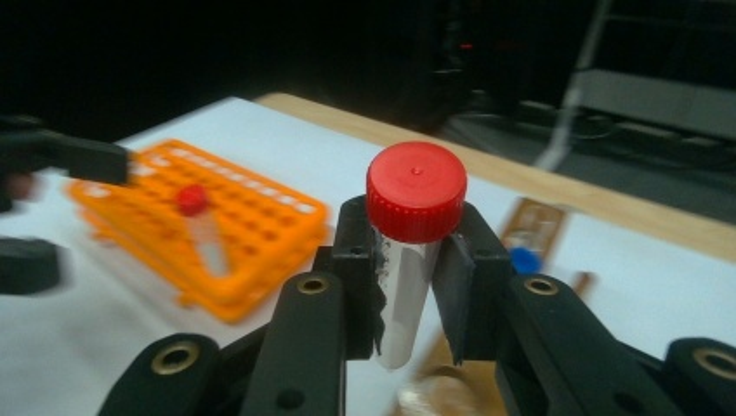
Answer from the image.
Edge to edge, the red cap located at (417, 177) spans 2.0 cm.
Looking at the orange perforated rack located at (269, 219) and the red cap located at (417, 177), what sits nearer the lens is the red cap.
